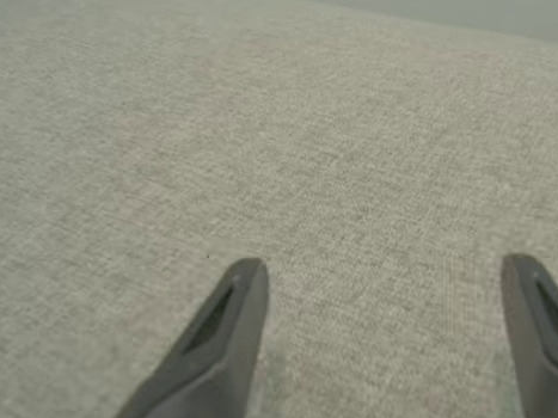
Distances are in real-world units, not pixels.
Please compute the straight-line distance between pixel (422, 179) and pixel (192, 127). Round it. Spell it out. eight centimetres
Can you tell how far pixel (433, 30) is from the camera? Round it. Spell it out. twenty-seven centimetres
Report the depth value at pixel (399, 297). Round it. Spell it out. thirteen centimetres
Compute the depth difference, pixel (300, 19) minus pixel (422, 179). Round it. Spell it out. twelve centimetres
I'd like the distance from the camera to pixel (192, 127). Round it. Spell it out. twenty centimetres
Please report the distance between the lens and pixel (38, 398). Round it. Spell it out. twelve centimetres
